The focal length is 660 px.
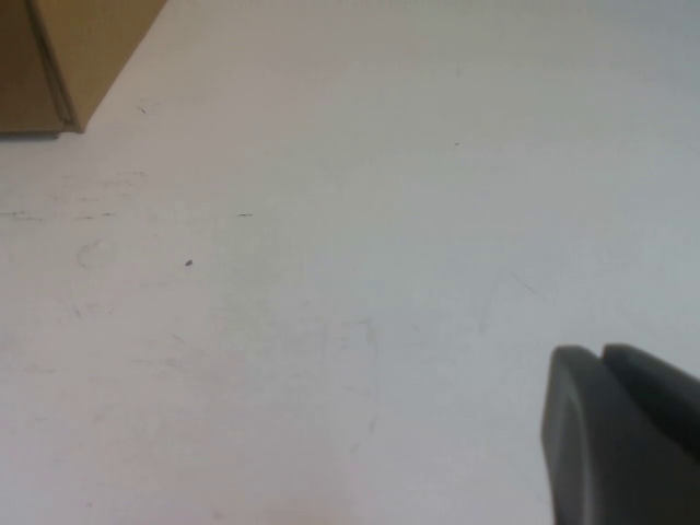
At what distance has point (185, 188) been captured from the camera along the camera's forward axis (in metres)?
0.38

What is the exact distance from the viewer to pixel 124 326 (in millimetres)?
296

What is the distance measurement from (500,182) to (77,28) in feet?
0.92

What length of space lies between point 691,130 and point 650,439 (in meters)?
0.41

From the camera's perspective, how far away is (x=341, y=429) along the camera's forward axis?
0.25 metres

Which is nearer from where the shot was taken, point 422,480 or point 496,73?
point 422,480

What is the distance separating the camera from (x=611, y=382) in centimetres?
9.1

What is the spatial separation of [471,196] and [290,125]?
0.436ft

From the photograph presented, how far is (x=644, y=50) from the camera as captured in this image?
19.81 inches

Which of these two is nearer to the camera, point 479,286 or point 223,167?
point 479,286

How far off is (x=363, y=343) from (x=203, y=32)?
1.188ft

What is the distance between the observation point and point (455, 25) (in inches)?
21.44

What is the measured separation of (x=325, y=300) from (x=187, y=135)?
0.18m

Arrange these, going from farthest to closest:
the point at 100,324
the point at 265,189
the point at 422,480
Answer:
the point at 265,189, the point at 100,324, the point at 422,480

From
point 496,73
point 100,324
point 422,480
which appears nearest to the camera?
point 422,480

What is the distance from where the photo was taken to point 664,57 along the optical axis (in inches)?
19.47

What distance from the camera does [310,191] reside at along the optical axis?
14.60 inches

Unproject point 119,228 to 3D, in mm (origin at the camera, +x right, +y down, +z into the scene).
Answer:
(-117, -22, 350)

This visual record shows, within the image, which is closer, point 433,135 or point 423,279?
point 423,279

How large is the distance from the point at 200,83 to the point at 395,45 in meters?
0.15

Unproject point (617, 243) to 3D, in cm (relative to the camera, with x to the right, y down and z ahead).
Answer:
(13.8, -1.3, 33.3)

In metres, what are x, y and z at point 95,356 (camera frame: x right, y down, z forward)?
(-0.105, 0.037, 0.283)

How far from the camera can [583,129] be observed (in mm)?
418
